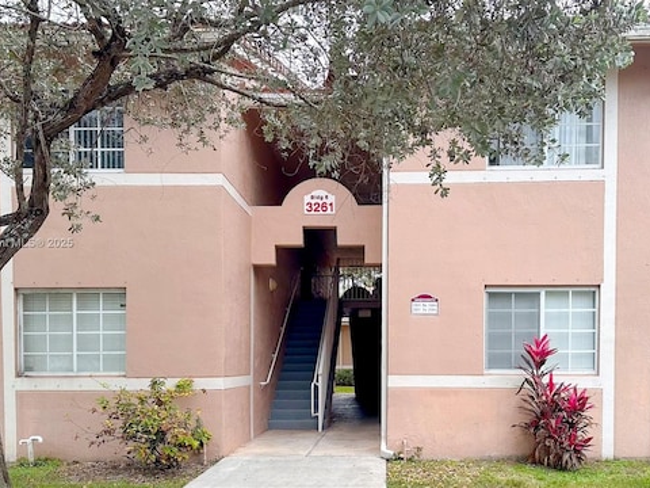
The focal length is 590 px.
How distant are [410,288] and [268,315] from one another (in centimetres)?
339

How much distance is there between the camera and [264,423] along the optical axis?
987cm

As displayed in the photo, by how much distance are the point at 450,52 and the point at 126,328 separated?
5.67 metres

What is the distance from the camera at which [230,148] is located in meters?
8.25

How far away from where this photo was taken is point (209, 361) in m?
7.76

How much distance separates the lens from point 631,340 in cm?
774

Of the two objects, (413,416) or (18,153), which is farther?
(413,416)

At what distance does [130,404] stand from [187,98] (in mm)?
3796

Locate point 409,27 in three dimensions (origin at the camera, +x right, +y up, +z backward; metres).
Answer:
(0.59, 1.51, -4.09)

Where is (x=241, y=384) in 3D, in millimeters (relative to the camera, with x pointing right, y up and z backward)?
(-1220, -2056, -8612)

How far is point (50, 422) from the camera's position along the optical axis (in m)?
7.82

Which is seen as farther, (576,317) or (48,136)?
(576,317)

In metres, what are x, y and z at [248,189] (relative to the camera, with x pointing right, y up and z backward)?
(-1.20, 0.86, -9.24)

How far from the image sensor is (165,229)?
7823 millimetres

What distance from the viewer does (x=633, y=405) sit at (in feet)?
25.3

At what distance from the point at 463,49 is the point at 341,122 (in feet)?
4.60

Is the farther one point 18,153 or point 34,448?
point 34,448

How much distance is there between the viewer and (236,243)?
844 cm

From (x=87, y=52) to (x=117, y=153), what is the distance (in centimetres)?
182

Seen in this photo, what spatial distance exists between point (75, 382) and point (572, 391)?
256 inches

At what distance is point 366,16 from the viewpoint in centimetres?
367
